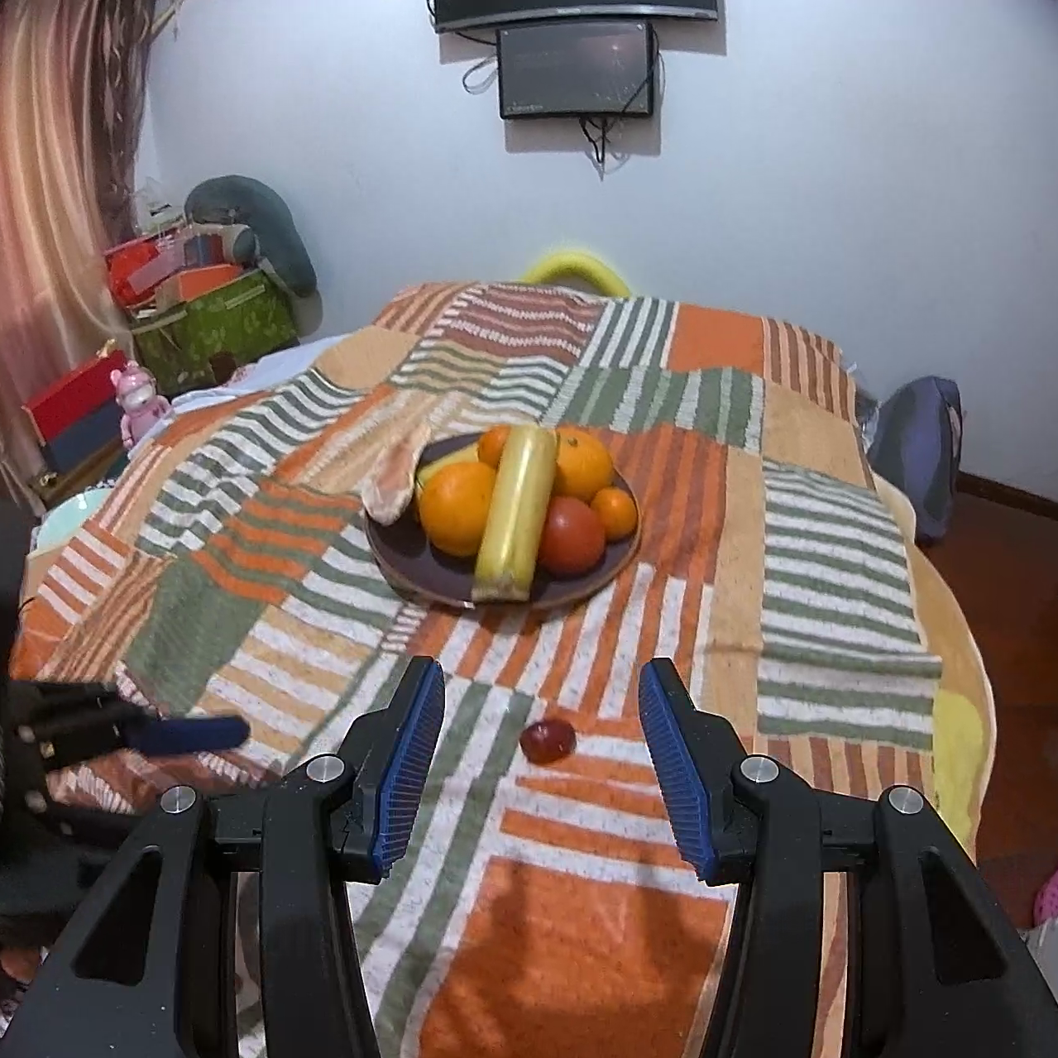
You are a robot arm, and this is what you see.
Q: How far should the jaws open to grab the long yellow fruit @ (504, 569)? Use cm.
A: Around 3.1 cm, I'd say.
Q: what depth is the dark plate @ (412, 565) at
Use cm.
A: About 32.3 cm.
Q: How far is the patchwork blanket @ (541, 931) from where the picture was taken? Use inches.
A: Looks like 6.9 in.
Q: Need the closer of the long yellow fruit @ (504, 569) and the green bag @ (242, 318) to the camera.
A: It's the long yellow fruit.
